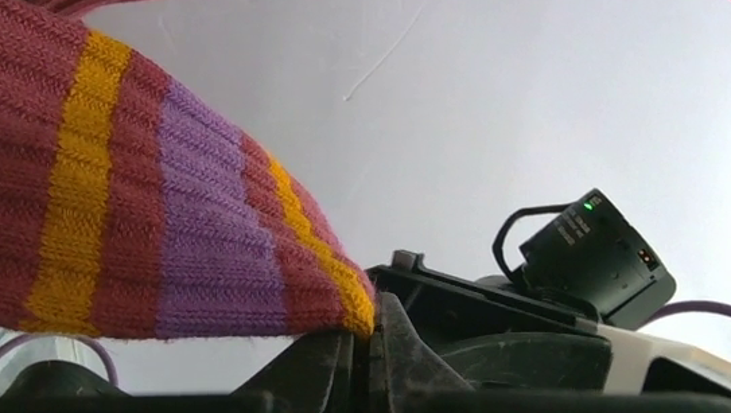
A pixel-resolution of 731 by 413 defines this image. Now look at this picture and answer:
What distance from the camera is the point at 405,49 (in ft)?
1.967

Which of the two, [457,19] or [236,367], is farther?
[236,367]

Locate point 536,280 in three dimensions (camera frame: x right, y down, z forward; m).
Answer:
(0.088, 0.038, 0.297)

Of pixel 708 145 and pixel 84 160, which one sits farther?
pixel 708 145

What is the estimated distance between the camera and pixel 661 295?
0.300 m

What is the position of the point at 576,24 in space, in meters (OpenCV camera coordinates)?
(0.218, -0.186, 0.603)

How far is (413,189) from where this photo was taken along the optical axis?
0.644 meters

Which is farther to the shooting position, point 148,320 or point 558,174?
point 558,174

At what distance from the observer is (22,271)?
119mm

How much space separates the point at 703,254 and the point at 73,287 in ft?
2.412

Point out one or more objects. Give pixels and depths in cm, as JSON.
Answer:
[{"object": "purple ribbed cuff", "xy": [213, 228], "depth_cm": 12.4}]

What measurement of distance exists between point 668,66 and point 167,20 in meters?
0.517

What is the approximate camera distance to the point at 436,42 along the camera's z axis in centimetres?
59.9

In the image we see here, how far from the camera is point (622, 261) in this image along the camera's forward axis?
282mm

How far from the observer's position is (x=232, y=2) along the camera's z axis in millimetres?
570

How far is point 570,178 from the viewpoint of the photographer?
65.0cm

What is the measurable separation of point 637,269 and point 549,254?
0.138 ft

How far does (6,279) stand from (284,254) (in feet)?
0.188
